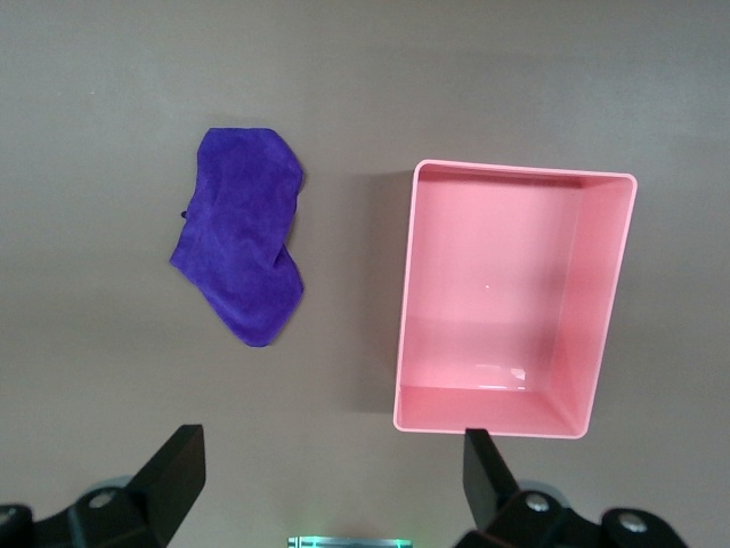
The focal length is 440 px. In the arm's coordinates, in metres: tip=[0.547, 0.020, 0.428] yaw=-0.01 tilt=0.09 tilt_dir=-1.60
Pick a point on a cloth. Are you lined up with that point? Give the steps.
Cloth: at (242, 232)
Going straight down, the gripper lands at: (356, 253)
Offset right in the image ≈ -0.145 m
Offset up in the image ≈ 0.032 m
Image right, in the arm's axes = (cos(yaw), sin(yaw)) = (cos(-0.01), sin(-0.01)) = (1.000, -0.010)
Image up, in the arm's axes = (-sin(yaw), cos(yaw)) = (0.010, 1.000)
Move = offset right · image right + offset up · image up = -0.145 · (1.000, -0.010) + 0.032 · (0.010, 1.000) = (-0.145, 0.033) m
Target = tip + move = (0.547, 0.020) + (-0.145, 0.033) = (0.402, 0.053) m
Length of the move = √((-0.145)² + 0.033²) = 0.149 m
Lined up (within 0.02 m)? 0.149 ≥ 0.02, so no
